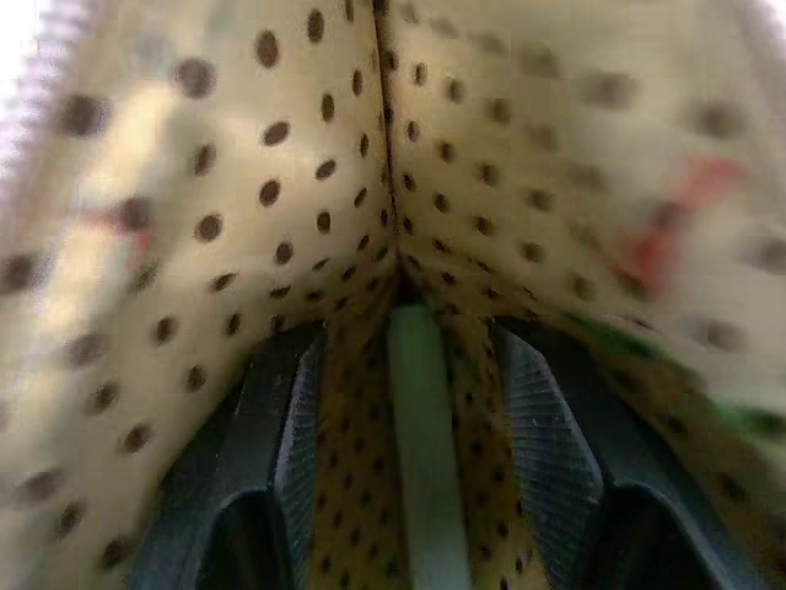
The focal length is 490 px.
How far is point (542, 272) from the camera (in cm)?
8.4
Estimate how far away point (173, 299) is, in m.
0.065
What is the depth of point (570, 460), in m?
0.064
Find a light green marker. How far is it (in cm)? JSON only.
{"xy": [424, 467], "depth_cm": 12.9}
